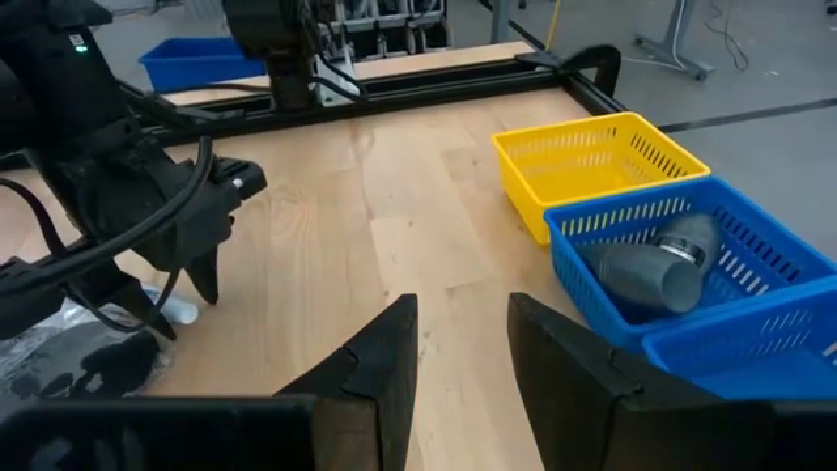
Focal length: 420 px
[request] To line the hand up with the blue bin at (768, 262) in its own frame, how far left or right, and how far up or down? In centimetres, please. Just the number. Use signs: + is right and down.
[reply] (+23.6, +6.5)
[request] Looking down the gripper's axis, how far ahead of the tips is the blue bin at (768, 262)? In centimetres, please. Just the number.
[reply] 17.6
